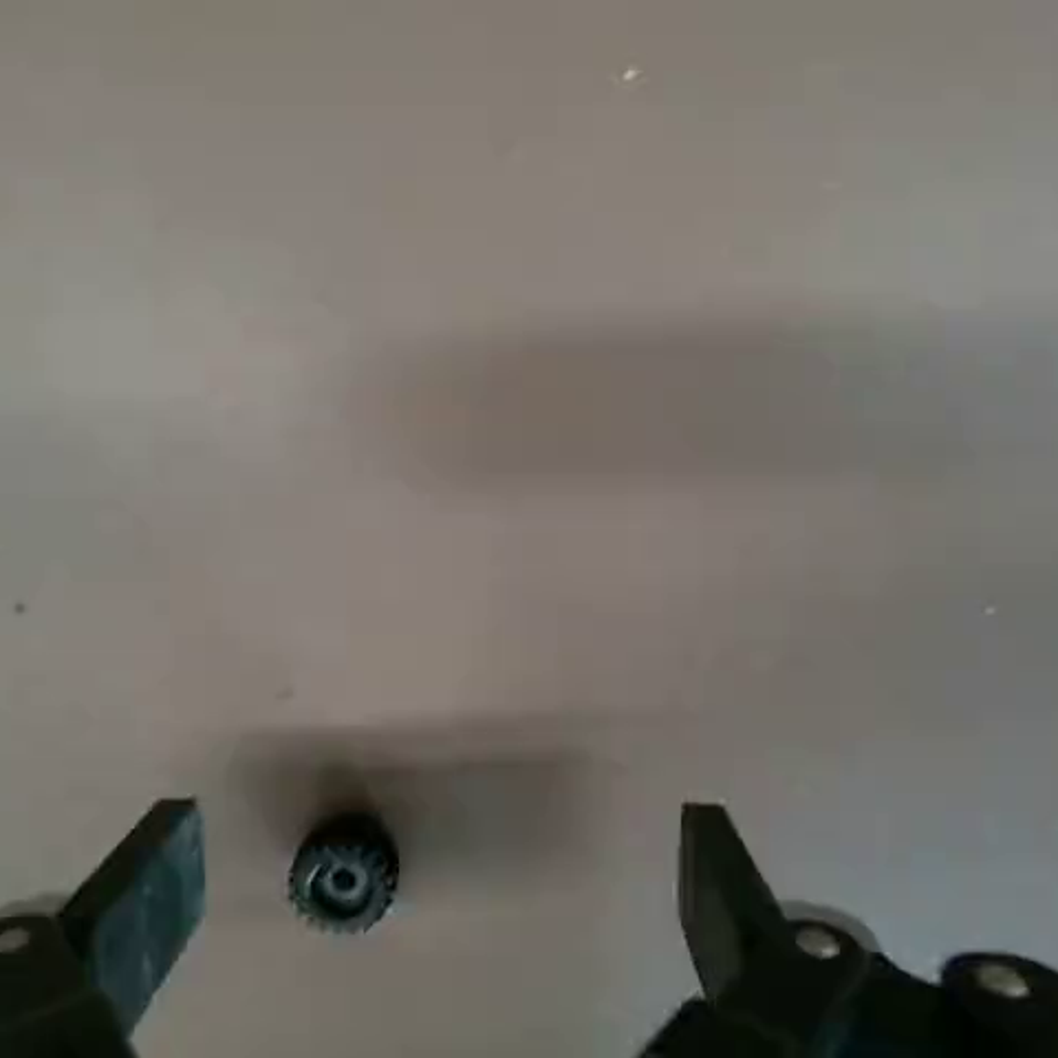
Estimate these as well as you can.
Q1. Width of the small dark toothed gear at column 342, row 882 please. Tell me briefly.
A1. Close to 22 mm.

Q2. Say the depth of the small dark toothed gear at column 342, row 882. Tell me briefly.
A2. Close to 176 mm.

